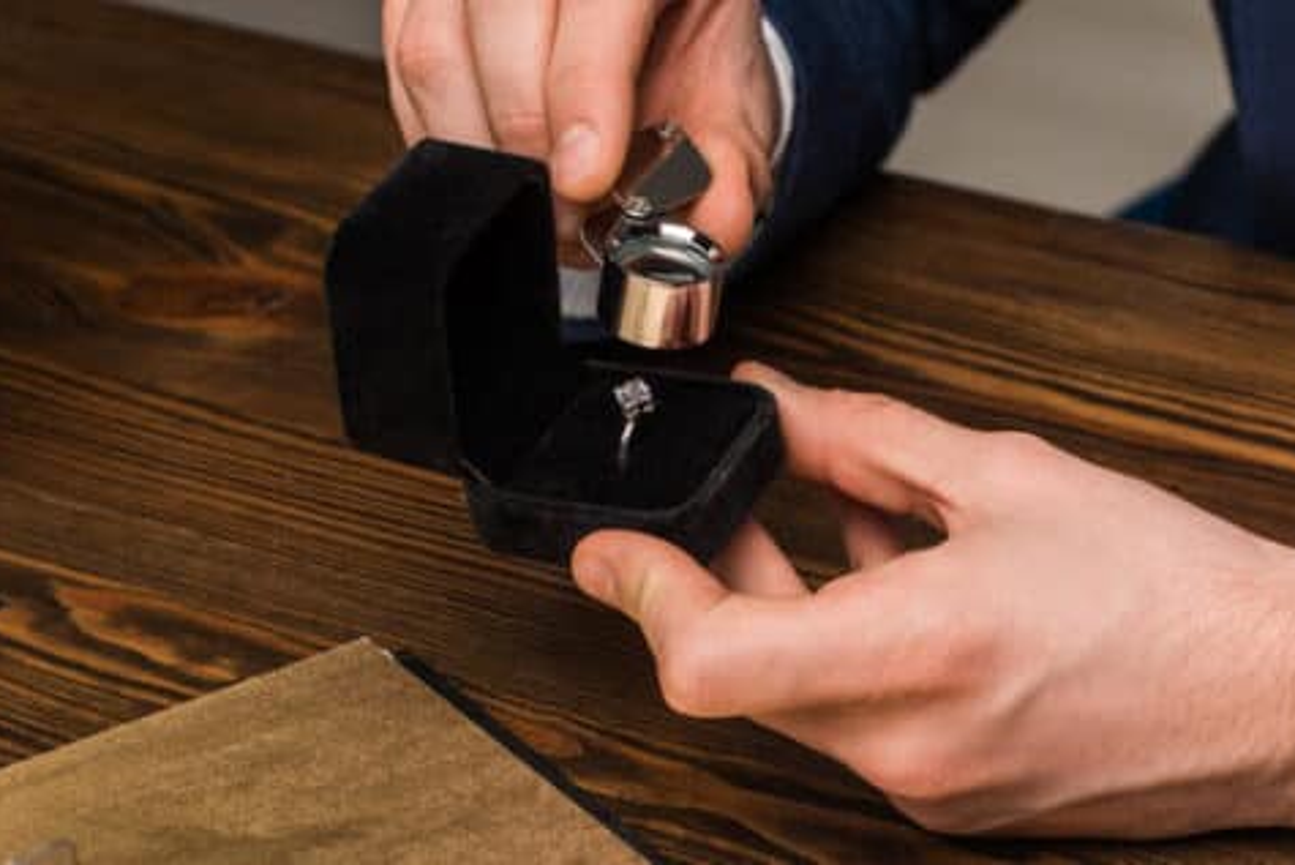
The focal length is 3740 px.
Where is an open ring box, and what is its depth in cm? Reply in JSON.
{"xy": [522, 372], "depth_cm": 65.4}
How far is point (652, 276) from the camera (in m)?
0.67
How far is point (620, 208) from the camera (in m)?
0.70
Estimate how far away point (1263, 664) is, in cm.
63.2
